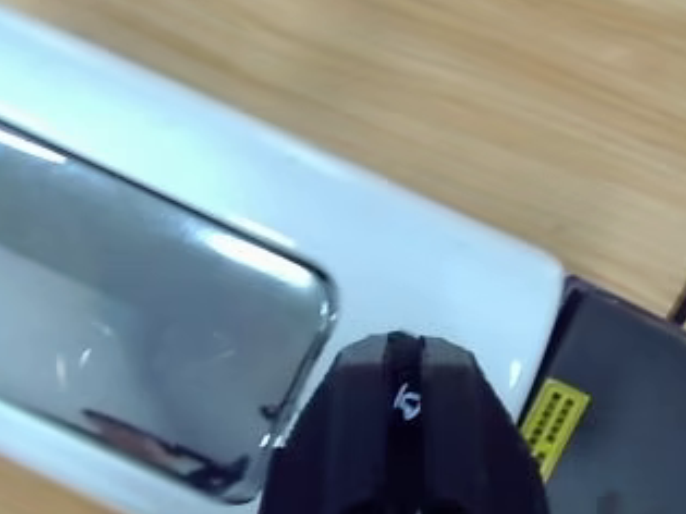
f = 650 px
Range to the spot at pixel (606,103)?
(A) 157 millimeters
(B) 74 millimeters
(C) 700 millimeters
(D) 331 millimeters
D
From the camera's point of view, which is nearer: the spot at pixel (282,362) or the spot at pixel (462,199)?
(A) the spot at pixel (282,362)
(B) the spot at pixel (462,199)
A
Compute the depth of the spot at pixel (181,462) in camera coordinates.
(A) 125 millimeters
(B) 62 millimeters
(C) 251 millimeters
A
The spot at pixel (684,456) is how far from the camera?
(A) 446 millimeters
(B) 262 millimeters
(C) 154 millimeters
C
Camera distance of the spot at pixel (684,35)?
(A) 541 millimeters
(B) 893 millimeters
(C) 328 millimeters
C
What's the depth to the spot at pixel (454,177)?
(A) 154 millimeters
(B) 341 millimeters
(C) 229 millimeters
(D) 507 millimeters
B
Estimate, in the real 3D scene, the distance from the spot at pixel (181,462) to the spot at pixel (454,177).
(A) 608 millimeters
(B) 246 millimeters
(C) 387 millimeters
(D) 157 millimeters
B
